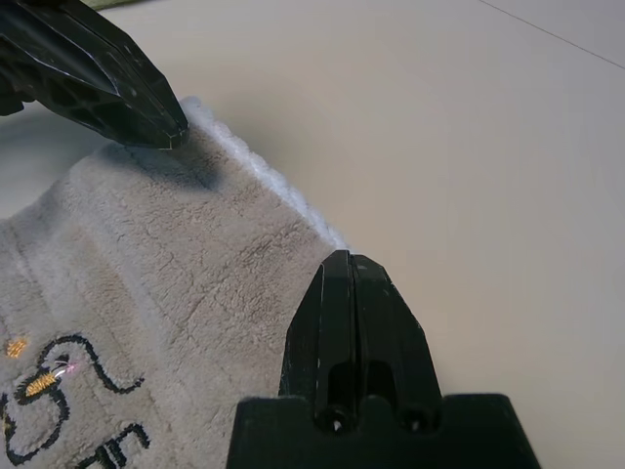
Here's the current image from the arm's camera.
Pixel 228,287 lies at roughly 14.0 cm from the camera.
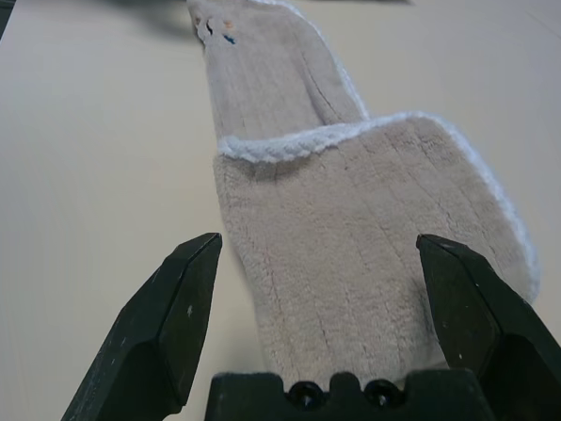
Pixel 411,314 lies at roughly 16.0 cm from the camera.
